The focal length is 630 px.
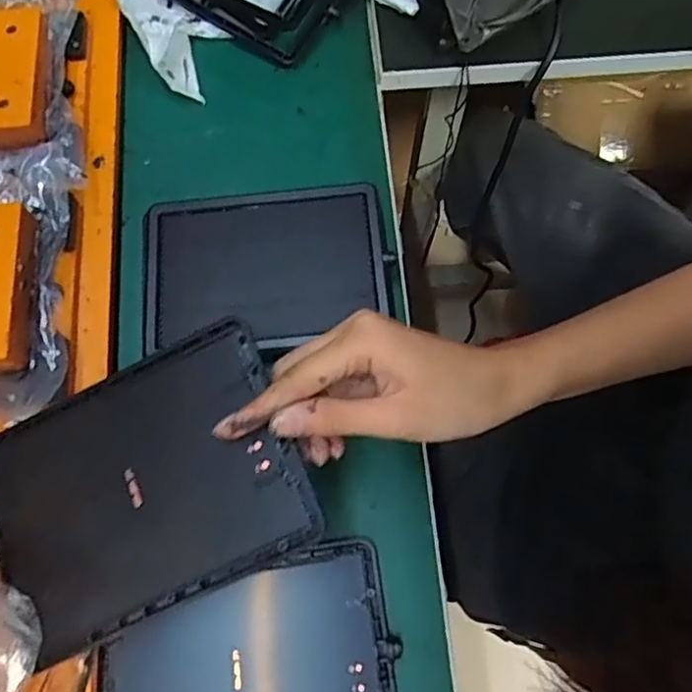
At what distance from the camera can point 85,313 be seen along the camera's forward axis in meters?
0.416

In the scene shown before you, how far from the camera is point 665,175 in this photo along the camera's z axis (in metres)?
1.129

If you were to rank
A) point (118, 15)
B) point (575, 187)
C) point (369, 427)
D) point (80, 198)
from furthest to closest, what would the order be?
point (575, 187) → point (118, 15) → point (80, 198) → point (369, 427)

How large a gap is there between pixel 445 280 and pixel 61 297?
82.2cm

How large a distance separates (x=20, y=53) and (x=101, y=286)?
17.1cm

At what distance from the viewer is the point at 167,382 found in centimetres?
33.3

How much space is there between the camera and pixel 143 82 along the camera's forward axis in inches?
18.45

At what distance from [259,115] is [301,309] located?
0.174 m

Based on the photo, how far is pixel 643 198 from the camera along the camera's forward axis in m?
0.555

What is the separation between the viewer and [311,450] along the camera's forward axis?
1.049ft

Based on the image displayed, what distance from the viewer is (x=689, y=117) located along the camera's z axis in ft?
3.333

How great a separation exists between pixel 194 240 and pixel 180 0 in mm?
226

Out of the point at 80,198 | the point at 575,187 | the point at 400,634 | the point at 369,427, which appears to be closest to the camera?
the point at 369,427

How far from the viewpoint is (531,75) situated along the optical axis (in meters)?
0.489

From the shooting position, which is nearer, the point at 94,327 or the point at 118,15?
the point at 94,327

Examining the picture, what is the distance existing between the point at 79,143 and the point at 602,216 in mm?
432

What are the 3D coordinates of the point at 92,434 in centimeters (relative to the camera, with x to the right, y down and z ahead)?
(-13.3, 4.5, 33.6)

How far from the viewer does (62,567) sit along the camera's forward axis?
1.084 feet

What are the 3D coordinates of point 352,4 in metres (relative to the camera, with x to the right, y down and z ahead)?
(0.005, -0.284, 0.502)

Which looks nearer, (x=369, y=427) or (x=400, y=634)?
(x=369, y=427)

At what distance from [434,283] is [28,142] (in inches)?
31.94

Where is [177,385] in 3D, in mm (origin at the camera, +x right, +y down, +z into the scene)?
(-88, 19, 333)

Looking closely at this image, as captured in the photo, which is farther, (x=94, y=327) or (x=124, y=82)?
(x=124, y=82)
